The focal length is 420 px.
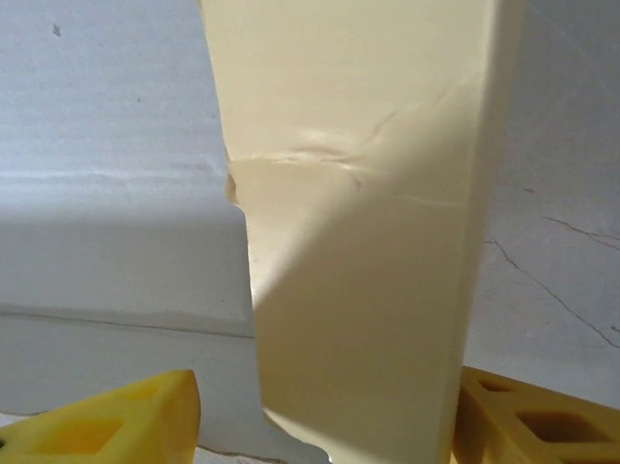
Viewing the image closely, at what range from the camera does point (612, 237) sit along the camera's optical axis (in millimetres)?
118

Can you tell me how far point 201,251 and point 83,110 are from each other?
0.201 feet

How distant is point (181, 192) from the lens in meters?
0.137

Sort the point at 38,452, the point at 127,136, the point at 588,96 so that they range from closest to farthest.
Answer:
the point at 38,452 < the point at 588,96 < the point at 127,136

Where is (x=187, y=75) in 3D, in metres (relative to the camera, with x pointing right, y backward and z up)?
(-0.038, -0.132, 0.049)

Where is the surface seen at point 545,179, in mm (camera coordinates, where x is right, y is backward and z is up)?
(67, -119, 15)

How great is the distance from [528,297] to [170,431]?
0.103 metres

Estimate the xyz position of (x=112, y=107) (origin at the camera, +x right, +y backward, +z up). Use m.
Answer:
(-0.064, -0.137, 0.041)

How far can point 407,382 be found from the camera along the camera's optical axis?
0.243ft

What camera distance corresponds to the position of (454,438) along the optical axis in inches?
3.27

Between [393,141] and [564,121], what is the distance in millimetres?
83

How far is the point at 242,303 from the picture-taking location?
0.446ft

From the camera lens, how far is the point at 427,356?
0.070m

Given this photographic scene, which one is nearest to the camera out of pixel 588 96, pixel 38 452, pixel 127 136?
pixel 38 452

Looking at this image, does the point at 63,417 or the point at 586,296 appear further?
the point at 586,296

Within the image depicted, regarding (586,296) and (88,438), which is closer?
(88,438)

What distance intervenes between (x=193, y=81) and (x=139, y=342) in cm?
8.8

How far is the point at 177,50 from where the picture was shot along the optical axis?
0.132 metres

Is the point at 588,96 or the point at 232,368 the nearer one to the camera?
the point at 588,96

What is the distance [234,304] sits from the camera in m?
0.136

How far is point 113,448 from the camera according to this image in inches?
2.43

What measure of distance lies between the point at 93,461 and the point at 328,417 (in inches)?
1.71

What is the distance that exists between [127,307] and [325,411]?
0.087 meters
